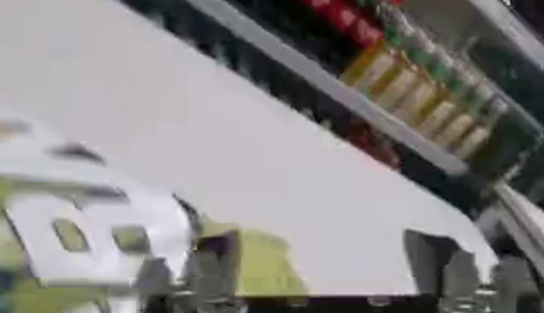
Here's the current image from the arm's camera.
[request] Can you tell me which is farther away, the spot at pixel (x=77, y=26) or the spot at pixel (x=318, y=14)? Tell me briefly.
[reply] The spot at pixel (x=318, y=14), it's more distant.
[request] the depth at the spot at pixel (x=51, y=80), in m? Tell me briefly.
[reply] Somewhere near 0.361 meters.
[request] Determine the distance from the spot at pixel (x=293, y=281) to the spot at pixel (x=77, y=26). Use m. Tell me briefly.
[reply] Just about 0.257 meters.
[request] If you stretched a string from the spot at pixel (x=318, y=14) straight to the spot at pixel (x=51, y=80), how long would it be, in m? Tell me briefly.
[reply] That's roughly 0.857 meters.
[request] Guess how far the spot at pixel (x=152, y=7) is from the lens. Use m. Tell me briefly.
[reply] 0.941 meters.
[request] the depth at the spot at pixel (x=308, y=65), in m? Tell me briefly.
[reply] It's about 1.167 meters away.
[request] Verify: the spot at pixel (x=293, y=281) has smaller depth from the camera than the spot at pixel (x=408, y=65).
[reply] Yep.
